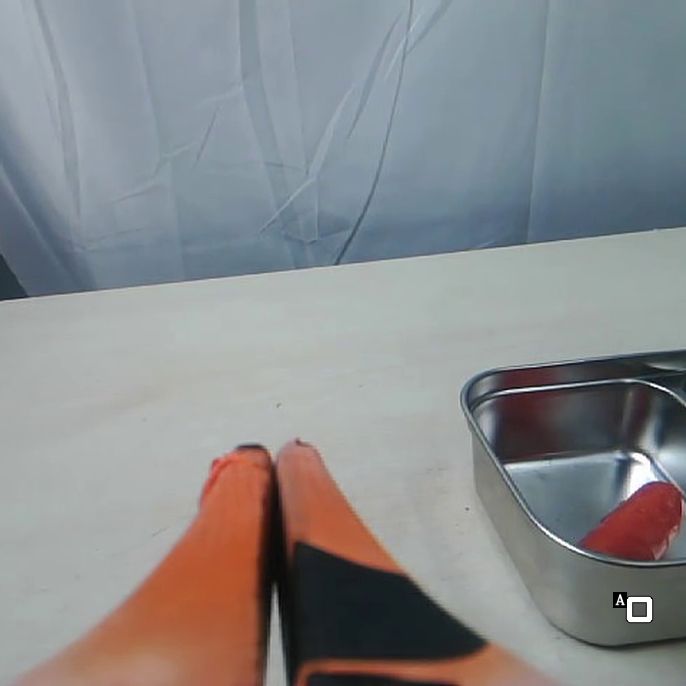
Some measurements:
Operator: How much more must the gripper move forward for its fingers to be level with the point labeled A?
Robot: ~13.3 centimeters
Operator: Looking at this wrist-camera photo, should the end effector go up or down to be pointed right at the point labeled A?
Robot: Down
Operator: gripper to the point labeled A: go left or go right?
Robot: Right
